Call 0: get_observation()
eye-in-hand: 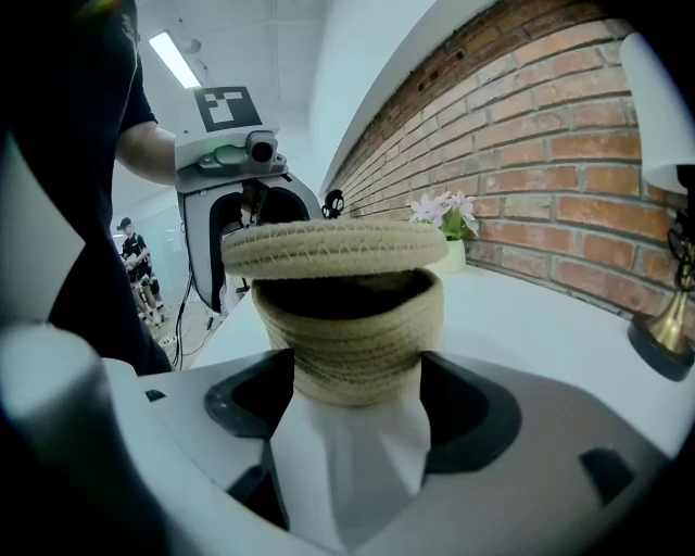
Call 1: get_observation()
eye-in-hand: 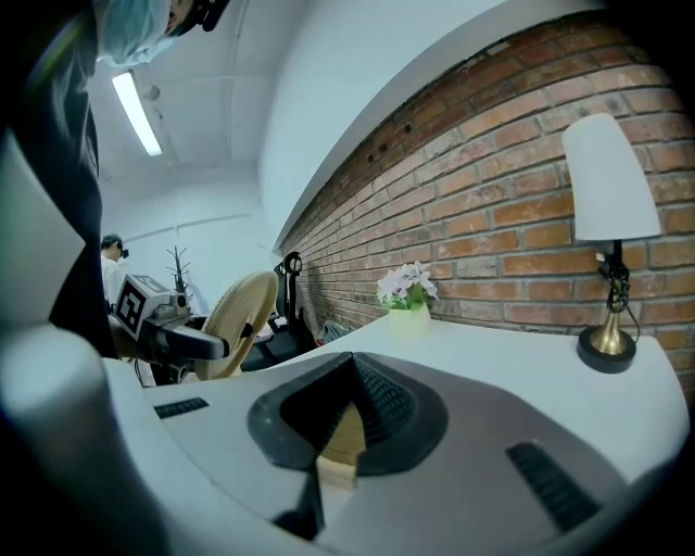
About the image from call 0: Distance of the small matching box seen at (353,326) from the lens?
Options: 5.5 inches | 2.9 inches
2.9 inches

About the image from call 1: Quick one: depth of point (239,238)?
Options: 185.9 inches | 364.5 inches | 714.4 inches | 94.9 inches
94.9 inches

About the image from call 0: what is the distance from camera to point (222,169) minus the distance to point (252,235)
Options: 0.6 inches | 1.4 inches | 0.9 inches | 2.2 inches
1.4 inches

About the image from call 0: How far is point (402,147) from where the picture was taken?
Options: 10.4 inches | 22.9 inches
22.9 inches

